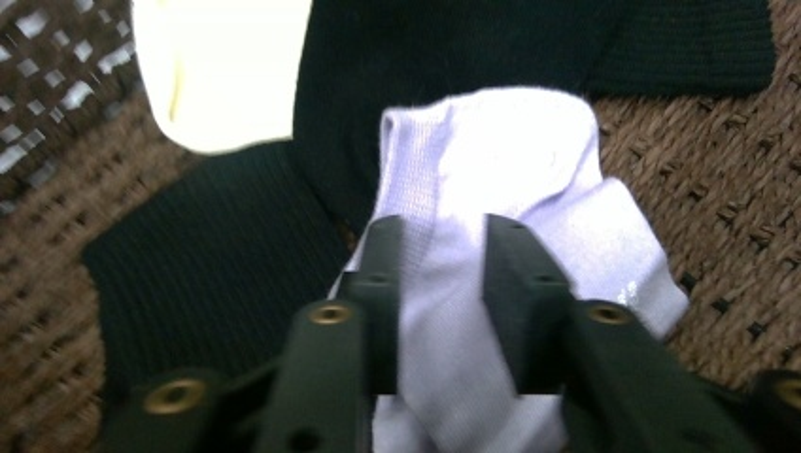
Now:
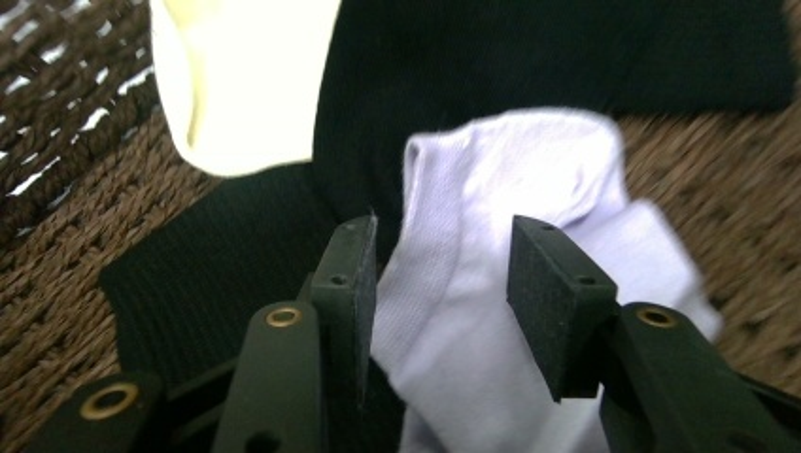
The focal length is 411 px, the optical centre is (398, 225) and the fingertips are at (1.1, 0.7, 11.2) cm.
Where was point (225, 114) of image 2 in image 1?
[207, 91]
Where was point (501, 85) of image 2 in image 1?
[477, 63]
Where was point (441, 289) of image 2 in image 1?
[416, 263]
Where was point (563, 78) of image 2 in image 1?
[539, 57]
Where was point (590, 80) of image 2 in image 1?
[565, 60]
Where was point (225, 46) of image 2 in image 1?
[207, 23]
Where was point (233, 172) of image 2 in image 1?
[215, 150]
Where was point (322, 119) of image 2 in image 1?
[301, 97]
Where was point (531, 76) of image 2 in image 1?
[507, 54]
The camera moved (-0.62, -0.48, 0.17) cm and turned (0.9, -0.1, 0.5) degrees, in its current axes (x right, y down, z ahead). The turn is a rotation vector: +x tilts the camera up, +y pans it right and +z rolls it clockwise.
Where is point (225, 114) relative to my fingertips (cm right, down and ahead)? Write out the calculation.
Same point in image 1: (207, 91)
Lens distortion: small
With the camera's turn undone = (207, 91) rotated by (-0.9, 0.1, -0.5) degrees = (208, 100)
Parallax in x = 208 − 225 = -17 px
Pixels from centre = 208 − 398 = -190 px
Depth = (focal length × move right − pixels from centre × move ahead) ÷ parallax = (411 × (-0.62) − (-190) × 0.17) ÷ (-17) = (-254.82 − (-32.3)) ÷ (-17) = -222.52 ÷ (-17) = 13.1 cm
Right of the camera = (x − centre x) × depth ÷ focal length = (225 − 398) × 13.1 ÷ 411 = -5.5 cm
Down from the camera = (y − centre y) × depth ÷ focal length = (114 − 225) × 13.1 ÷ 411 = -3.5 cm
Offset = (right, down, depth) − fingertips = (-5.5, -3.5, 13.1) − (1.1, 0.7, 11.2) = (-6.6, -4.2, 1.9) cm
If I closed now, would that point be between the fingertips? no
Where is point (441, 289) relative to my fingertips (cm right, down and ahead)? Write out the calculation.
Same point in image 1: (416, 263)
Lens distortion: small
With the camera's turn undone = (416, 263) rotated by (-0.9, 0.1, -0.5) degrees = (417, 269)
Parallax in x = 417 − 441 = -24 px
Pixels from centre = 417 − 398 = 19 px
Depth = (focal length × move right − pixels from centre × move ahead) ÷ parallax = (411 × (-0.62) − 19 × 0.17) ÷ (-24) = (-254.82 − 3.23) ÷ (-24) = -258.05 ÷ (-24) = 10.8 cm
Right of the camera = (x − centre x) × depth ÷ focal length = (441 − 398) × 10.8 ÷ 411 = 1.1 cm
Down from the camera = (y − centre y) × depth ÷ focal length = (289 − 225) × 10.8 ÷ 411 = 1.7 cm
Offset = (right, down, depth) − fingertips = (1.1, 1.7, 10.8) − (1.1, 0.7, 11.2) = (0.0, 1.0, -0.4) cm
If I closed now, would that point be between the fingertips? yes
